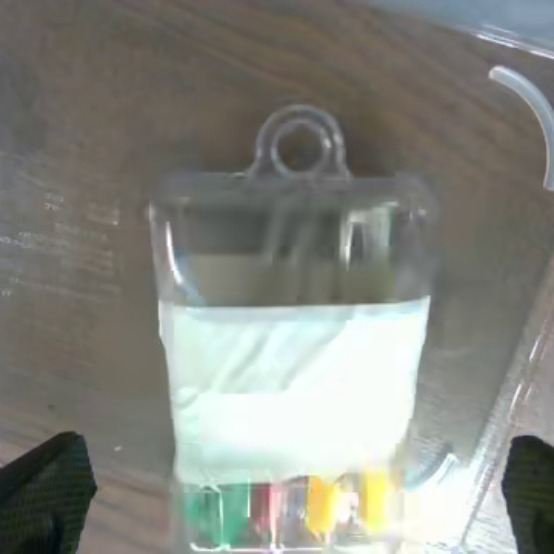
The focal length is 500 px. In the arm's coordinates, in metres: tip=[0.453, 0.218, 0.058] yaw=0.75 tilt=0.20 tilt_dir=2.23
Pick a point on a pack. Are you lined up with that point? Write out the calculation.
Pack: at (297, 354)
Spot straight below the gripper: (290, 389)
Gap right in the picture ≈ 0.002 m
Gap up in the picture ≈ 0.010 m
Picture right, in the arm's axes = (cos(yaw), sin(yaw)) = (cos(0.75), sin(0.75)) = (0.732, 0.682)
Picture up, in the arm's axes = (-sin(yaw), cos(yaw)) = (-0.682, 0.732)
Move = gap right × picture right + gap up × picture up = 0.002 × (0.732, 0.682) + 0.010 × (-0.682, 0.732) = (-0.005, 0.009) m
New position = tip + move = (0.453, 0.218) + (-0.005, 0.009) = (0.448, 0.227) m
Distance to move = √((-0.005)² + 0.009²) = 0.010 m
Lined up (within 0.02 m)? 0.010 < 0.02, so yes
